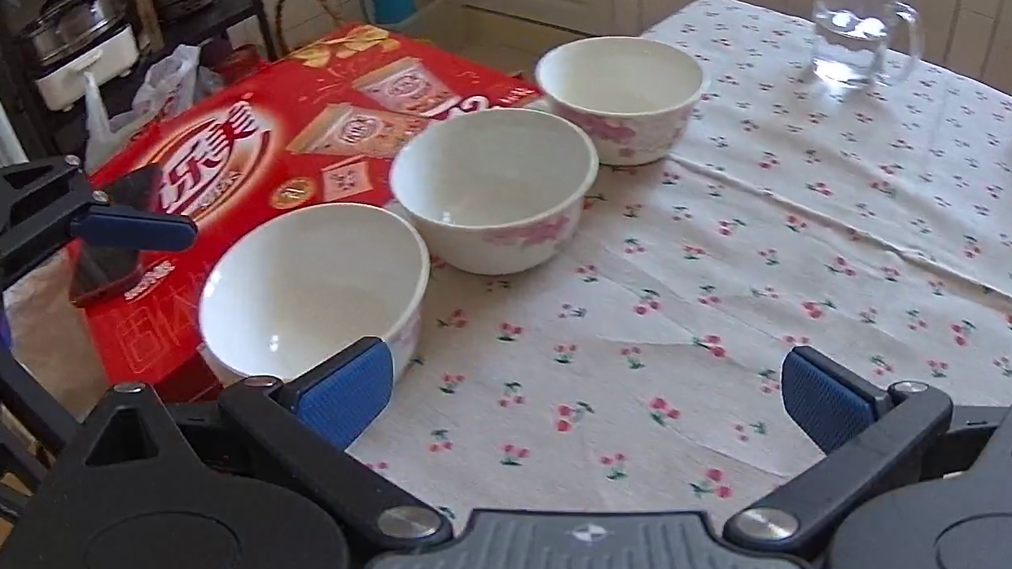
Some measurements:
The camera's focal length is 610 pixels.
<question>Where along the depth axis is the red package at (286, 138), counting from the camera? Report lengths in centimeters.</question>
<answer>Around 49.6 centimeters.</answer>
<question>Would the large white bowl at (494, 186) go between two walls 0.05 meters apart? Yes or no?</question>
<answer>No.</answer>
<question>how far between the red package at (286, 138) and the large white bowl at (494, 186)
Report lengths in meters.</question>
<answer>Around 0.259 meters.</answer>
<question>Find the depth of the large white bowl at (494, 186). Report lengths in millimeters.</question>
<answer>Around 361 millimeters.</answer>
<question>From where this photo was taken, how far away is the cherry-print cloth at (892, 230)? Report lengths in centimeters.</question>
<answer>Around 34.6 centimeters.</answer>
